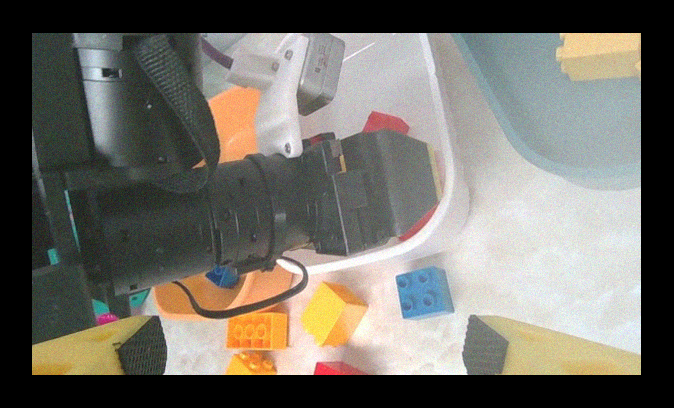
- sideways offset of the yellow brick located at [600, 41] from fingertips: Right: 17.4 centimetres
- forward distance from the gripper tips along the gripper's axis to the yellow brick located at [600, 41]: 18.6 centimetres
